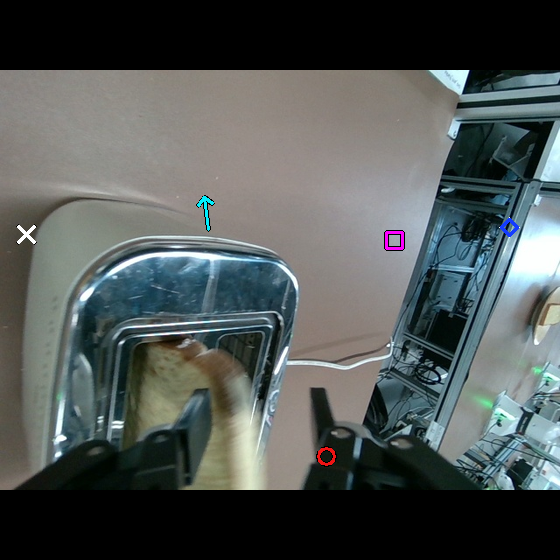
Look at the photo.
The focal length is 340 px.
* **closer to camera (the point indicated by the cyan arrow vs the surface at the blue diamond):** point indicated by the cyan arrow
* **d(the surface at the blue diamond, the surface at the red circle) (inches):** 48.1
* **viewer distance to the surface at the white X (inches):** 10.9
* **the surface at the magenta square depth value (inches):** 24.4
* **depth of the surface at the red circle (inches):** 3.9
